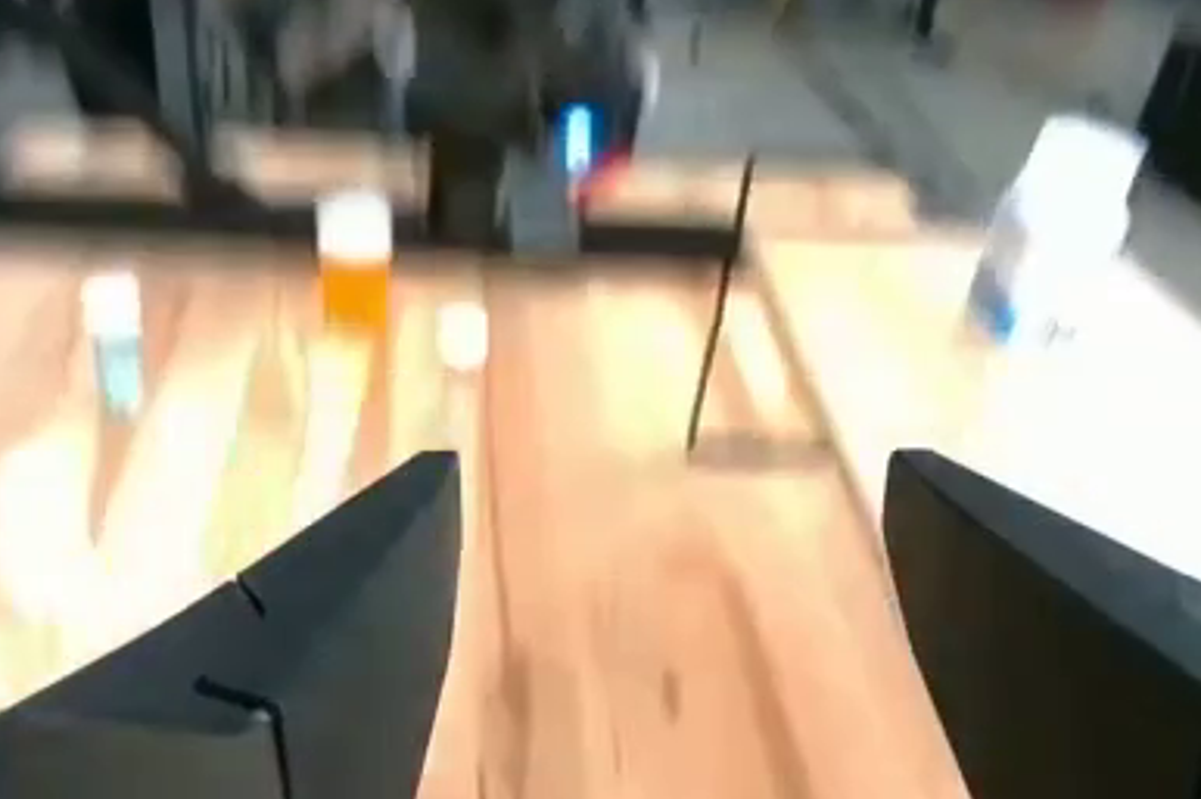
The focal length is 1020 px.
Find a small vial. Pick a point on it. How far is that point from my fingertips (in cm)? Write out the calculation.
Where the fingertips would meet: pixel (701, 512), depth ≈ 10.9 cm
Small vial: pixel (107, 290), depth ≈ 52.2 cm
Ahead = object depth − fingertip depth = 52.2 − 10.9 = 41.3 cm
Right of the fingertips ≈ -26.5 cm
Down from the fingertips ≈ -4.3 cm
Straight-line distance = √(ahead² + right² + down²) = √(41.3² + (-26.5)² + (-4.3)²) = 49.3 cm
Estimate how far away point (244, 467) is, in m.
0.49
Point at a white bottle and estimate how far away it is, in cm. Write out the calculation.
Position in the image: (1056, 240)
Opposite edges: (1000, 204), (1111, 259)
Size in the image = √((1111 − 1000)² + (259 − 204)²) = 124 px
Physical size ≈ 4.6 cm
Depth = focal length × physical size ÷ size in the image = 1020 × 4.6 ÷ 124 = 37.8 cm
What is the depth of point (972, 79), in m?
3.37
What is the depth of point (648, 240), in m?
0.71
